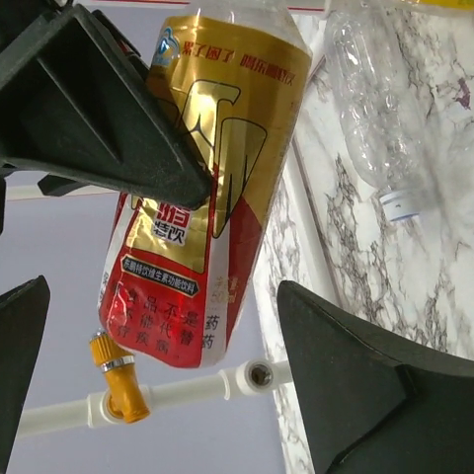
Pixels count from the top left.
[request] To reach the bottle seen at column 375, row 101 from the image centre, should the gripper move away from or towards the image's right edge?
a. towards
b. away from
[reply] a
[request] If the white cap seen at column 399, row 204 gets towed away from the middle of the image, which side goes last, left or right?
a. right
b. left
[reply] b
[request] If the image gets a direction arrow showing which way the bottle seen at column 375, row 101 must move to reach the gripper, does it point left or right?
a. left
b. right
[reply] a
